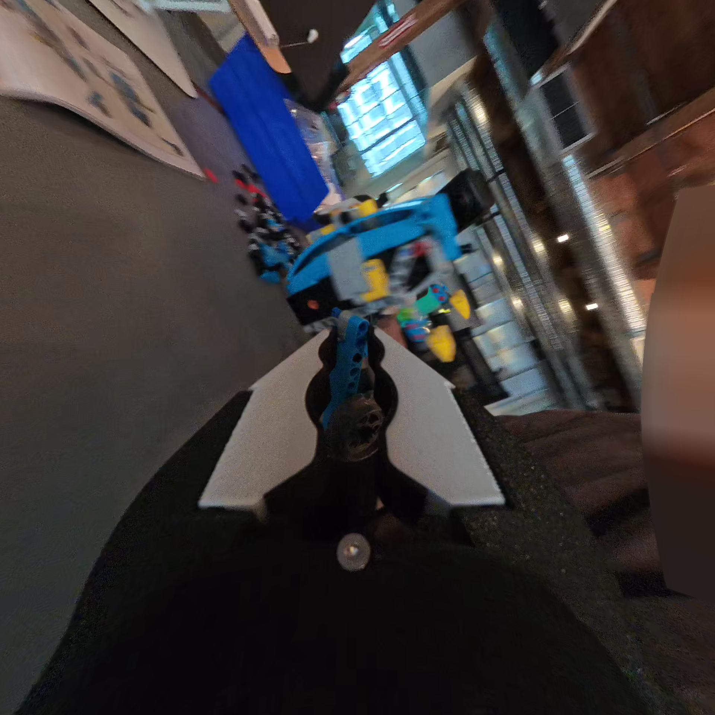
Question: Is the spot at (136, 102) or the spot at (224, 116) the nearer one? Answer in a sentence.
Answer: Comparing how far the spot at (136, 102) and the spot at (224, 116) are from the camera, the nearer is the spot at (136, 102).

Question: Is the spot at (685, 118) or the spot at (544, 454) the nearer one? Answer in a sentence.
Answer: Comparing how far the spot at (685, 118) and the spot at (544, 454) are from the camera, the nearer is the spot at (544, 454).

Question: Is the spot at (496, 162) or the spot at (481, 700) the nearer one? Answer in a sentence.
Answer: Comparing how far the spot at (496, 162) and the spot at (481, 700) are from the camera, the nearer is the spot at (481, 700).

